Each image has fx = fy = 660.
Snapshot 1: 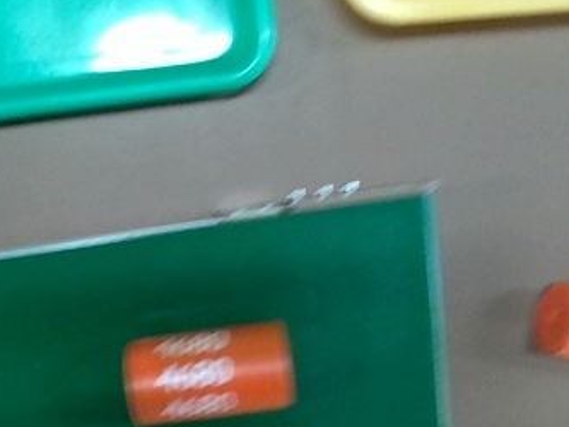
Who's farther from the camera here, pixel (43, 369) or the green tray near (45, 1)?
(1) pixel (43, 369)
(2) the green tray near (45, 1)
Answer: 2
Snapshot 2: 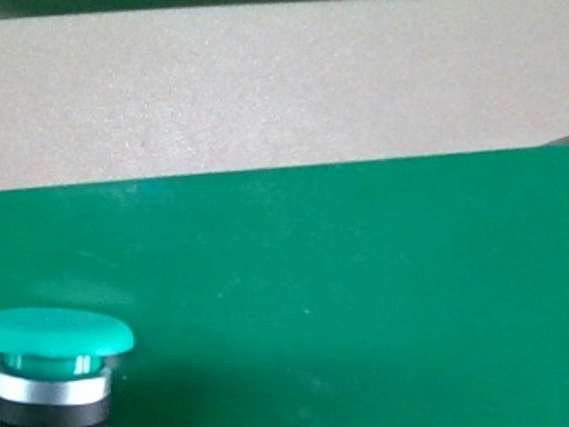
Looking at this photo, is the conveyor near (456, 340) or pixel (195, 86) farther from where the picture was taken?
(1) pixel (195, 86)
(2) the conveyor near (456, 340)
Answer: 1
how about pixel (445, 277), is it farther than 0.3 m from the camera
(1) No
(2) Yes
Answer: 1
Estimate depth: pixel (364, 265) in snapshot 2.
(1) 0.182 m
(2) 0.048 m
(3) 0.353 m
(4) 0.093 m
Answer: 1
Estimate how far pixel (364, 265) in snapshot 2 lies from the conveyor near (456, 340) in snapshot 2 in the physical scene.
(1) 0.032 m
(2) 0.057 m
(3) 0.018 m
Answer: 1
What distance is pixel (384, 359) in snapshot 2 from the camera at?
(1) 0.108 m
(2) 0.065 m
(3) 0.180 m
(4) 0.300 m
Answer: 3
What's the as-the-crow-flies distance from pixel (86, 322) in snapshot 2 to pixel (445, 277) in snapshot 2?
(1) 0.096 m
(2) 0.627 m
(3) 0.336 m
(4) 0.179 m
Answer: 1
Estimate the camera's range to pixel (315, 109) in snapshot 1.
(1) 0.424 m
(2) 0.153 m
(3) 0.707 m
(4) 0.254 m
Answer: 1
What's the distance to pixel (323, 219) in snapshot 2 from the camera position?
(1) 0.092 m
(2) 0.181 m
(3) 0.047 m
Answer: 2
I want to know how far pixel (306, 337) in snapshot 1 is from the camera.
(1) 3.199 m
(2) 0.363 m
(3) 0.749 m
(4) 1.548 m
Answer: 2
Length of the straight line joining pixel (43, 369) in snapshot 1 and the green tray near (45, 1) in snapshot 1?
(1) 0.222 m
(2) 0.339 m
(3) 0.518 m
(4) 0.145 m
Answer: 1
